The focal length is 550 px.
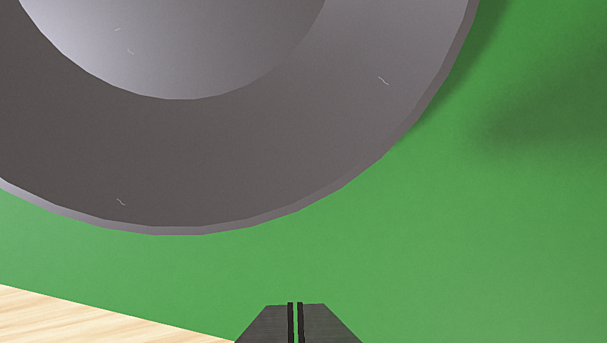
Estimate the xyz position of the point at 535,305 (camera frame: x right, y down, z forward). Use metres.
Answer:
(0.090, 0.052, 0.212)

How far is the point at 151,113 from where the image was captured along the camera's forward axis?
17.3 centimetres

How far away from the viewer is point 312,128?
167 mm

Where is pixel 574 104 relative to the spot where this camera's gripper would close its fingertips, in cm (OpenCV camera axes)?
(9.2, -5.4, 7.0)

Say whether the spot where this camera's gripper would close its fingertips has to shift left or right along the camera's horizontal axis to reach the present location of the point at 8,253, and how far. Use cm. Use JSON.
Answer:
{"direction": "left", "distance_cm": 10.5}

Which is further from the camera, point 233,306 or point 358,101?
point 233,306

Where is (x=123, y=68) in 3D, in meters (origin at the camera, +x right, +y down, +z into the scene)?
(-0.056, -0.032, 0.170)

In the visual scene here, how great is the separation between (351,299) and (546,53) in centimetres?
11.1

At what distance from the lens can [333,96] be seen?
0.166 meters

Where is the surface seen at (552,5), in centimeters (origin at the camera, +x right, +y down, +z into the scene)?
(7.8, -5.2, 17.0)

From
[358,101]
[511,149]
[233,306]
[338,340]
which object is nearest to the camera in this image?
[338,340]

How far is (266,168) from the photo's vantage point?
16.9cm

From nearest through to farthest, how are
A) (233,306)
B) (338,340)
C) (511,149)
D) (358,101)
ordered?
(338,340), (358,101), (511,149), (233,306)

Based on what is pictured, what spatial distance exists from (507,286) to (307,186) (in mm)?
96

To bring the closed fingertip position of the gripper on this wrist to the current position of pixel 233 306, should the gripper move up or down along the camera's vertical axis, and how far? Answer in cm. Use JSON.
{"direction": "down", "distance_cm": 1.9}

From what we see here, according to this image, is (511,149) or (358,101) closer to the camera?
(358,101)

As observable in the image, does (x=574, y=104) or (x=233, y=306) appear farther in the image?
(x=233, y=306)

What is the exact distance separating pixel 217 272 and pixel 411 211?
0.245ft

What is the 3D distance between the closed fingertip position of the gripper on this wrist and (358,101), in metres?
0.075

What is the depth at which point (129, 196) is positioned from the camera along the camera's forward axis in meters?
0.168

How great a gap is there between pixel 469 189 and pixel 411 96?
0.177 feet

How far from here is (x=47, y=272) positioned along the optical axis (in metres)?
0.201

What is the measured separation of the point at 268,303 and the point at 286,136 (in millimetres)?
73

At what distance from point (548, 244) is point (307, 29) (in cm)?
11.9

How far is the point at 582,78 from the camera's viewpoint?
0.179 meters

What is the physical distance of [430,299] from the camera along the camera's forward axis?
0.687 feet

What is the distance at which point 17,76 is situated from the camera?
0.538ft
